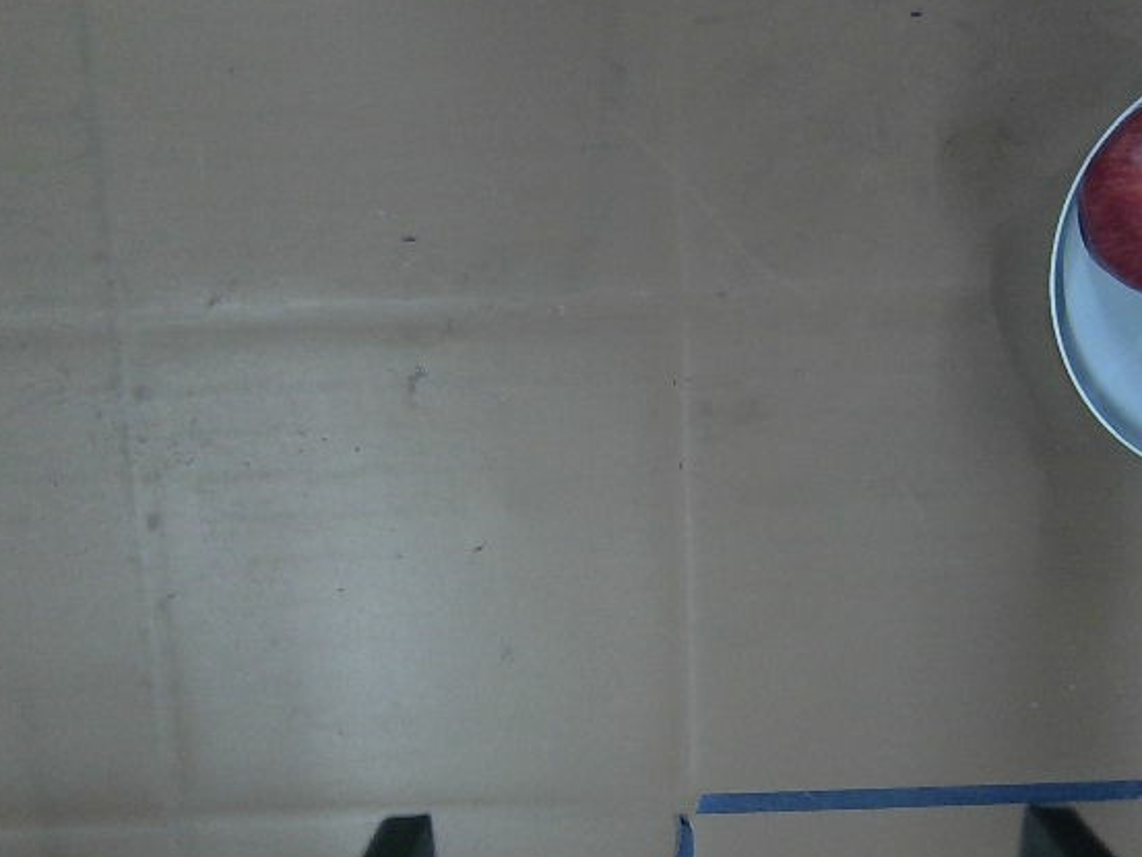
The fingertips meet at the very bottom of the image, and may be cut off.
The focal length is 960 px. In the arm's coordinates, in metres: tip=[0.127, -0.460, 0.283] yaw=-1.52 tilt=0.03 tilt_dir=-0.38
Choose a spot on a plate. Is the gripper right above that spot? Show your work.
Plate: pixel (1116, 331)
Going straight down, the gripper lands at: (675, 568)
Error right in the image ≈ 0.194 m
Error up in the image ≈ 0.102 m
Image right, in the arm's axes = (cos(yaw), sin(yaw)) = (cos(-1.52), sin(-1.52)) = (0.051, -0.999)
Image up, in the arm's axes = (-sin(yaw), cos(yaw)) = (0.999, 0.051)
Move = error right * image right + error up * image up = 0.194 * (0.051, -0.999) + 0.102 * (0.999, 0.051) = (0.112, -0.189) m
New position = tip + move = (0.127, -0.460) + (0.112, -0.189) = (0.239, -0.649) m
Length of the move = sqrt(0.112^2 + (-0.189)^2) = 0.220 m
Lined up (within 0.02 m)? 0.220 >= 0.02, so no
